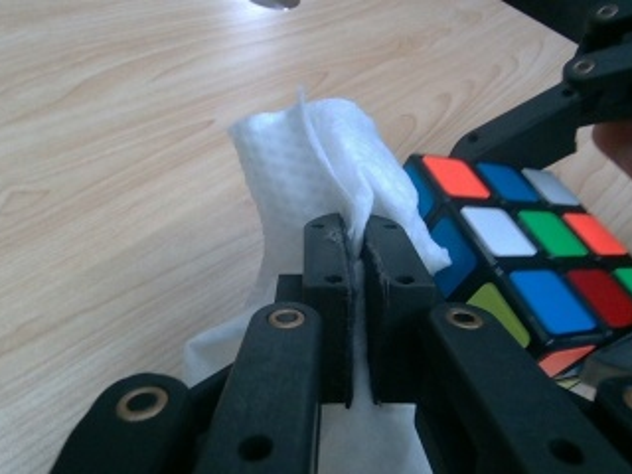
estimated 3D distance, point (x=617, y=78) to the wipe at (x=316, y=157) = 0.091m
line length point (x=510, y=176) to point (x=589, y=170) = 0.223m
depth at point (x=170, y=18) = 0.292m
point (x=510, y=176) camera range = 0.117m
